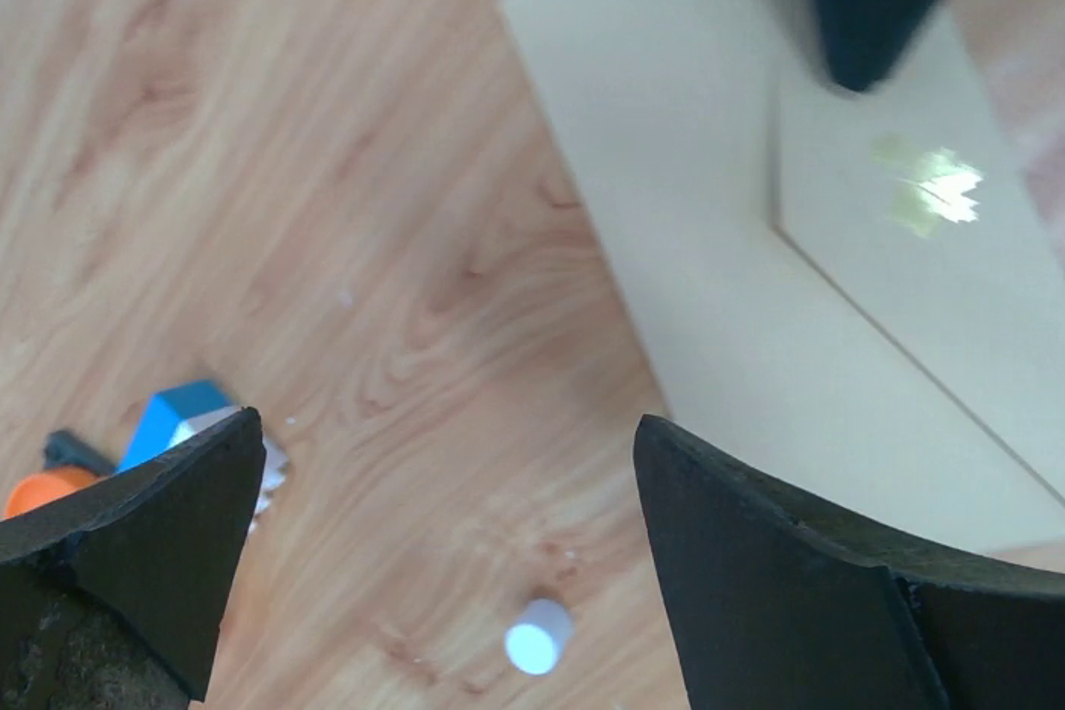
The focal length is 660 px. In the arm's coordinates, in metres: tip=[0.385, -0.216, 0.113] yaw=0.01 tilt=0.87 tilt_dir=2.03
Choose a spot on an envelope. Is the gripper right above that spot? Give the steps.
Envelope: at (860, 329)
Going straight down, the gripper lands at: (573, 371)
Error right in the picture: about 0.088 m
Error up in the picture: about 0.020 m
Picture right, in the arm's axes = (cos(yaw), sin(yaw)) = (cos(0.01), sin(0.01)) = (1.000, 0.010)
Picture up, in the arm's axes = (-sin(yaw), cos(yaw)) = (-0.010, 1.000)
Move = error right * picture right + error up * picture up = 0.088 * (1.000, 0.010) + 0.020 * (-0.010, 1.000) = (0.088, 0.021) m
Goal = tip + move = (0.385, -0.216) + (0.088, 0.021) = (0.473, -0.195) m
Distance to move = sqrt(0.088^2 + 0.021^2) = 0.090 m
Lined up (within 0.02 m)? 0.090 >= 0.02, so no
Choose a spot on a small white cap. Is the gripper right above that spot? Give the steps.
Small white cap: at (539, 634)
Going straight down, the gripper lands at: (573, 371)
Error right in the picture: about -0.003 m
Error up in the picture: about -0.095 m
Picture right, in the arm's axes = (cos(yaw), sin(yaw)) = (cos(0.01), sin(0.01)) = (1.000, 0.010)
Picture up, in the arm's axes = (-sin(yaw), cos(yaw)) = (-0.010, 1.000)
Move = error right * picture right + error up * picture up = -0.003 * (1.000, 0.010) + (-0.095) * (-0.010, 1.000) = (-0.002, -0.095) m
Goal = tip + move = (0.385, -0.216) + (-0.002, -0.095) = (0.383, -0.311) m
Distance to move = sqrt((-0.002)^2 + (-0.095)^2) = 0.095 m
Lined up (within 0.02 m)? 0.095 >= 0.02, so no
